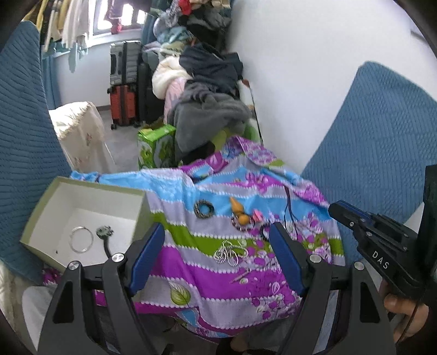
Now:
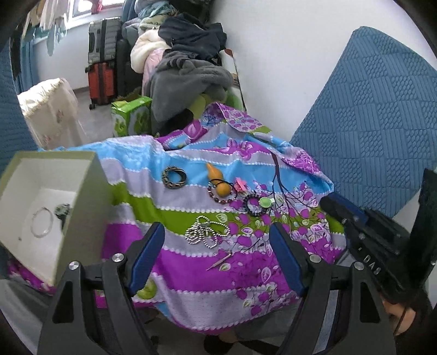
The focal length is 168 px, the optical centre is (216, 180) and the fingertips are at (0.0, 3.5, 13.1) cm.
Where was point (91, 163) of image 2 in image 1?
[143, 199]
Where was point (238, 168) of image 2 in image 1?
[256, 201]
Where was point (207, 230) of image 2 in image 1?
[230, 252]
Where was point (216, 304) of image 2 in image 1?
[235, 309]
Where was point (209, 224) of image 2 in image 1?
[232, 247]
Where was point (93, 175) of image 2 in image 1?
[144, 209]
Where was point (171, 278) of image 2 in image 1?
[202, 288]
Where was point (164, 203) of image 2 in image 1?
[196, 230]
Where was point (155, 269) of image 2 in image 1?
[191, 281]
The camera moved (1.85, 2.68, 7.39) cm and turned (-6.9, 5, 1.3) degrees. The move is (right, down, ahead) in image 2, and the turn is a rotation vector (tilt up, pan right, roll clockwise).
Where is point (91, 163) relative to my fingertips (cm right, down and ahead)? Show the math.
Same point in image 1: (143, 199)
Lens distortion: too large to triangulate
Depth ~ 16.9 cm
Right of the camera ~ -15.8 cm
Down from the camera ~ -2.1 cm
Offset = (right, down, depth) - fingertips = (-15.8, -2.1, 16.9) - (0.0, 3.5, 13.1) = (-15.8, -5.6, 3.8) cm
Would closing now pinch that exact spot? no
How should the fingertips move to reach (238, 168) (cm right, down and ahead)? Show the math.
Same point in image 1: (256, 201)
Lens distortion: small
Without the rotation = (256, 201) rotated by (6.9, -5, -1.3) degrees = (241, 180)
Shift in y = 180 - 168 = 12 px
Pixels from centre = 180 - 180 = 0 px
Depth = (focal length * move down - pixels from centre * move ahead) / shift = (168 * 2.68 - 0 * 7.39) / 12 = (450.24 - 0) / 12 = 450.24 / 12 = 37.5 cm
Right of the camera ~ 5.0 cm
Down from the camera ~ -2.5 cm
Offset = (right, down, depth) - fingertips = (5.0, -2.5, 37.5) - (0.0, 3.5, 13.1) = (5.0, -6.0, 24.4) cm
Would closing now pinch that exact spot? no
